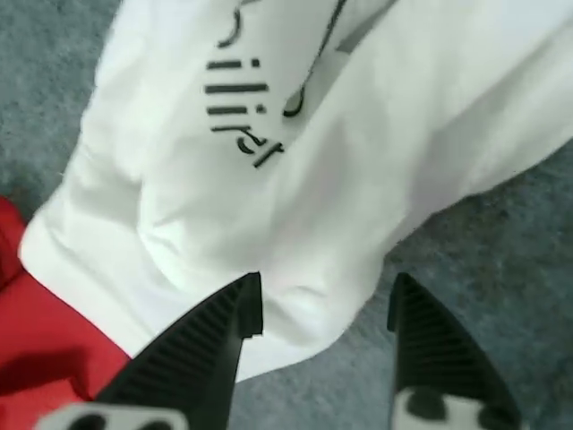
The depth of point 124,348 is 18.1 cm.
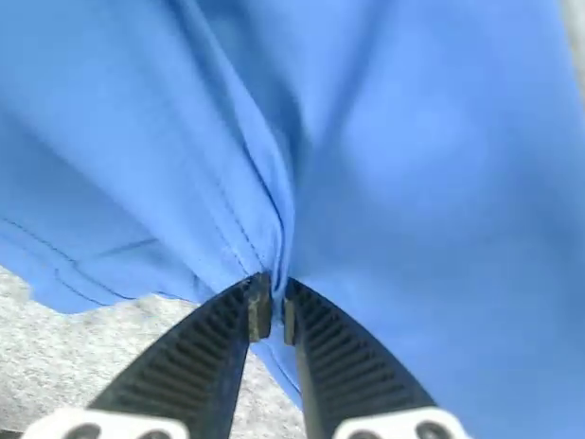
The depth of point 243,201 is 14.1 cm.
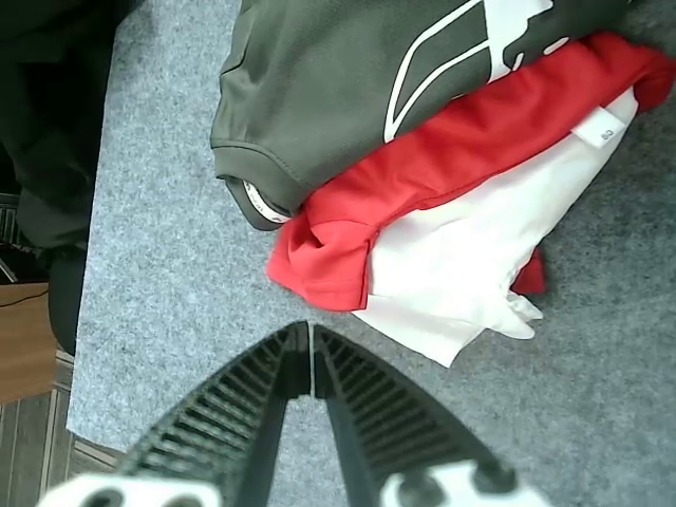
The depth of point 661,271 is 24.5 cm.
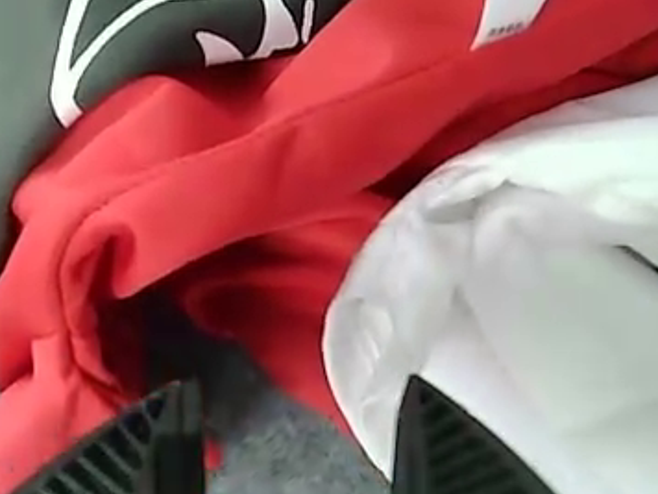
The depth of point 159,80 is 17.1 cm.
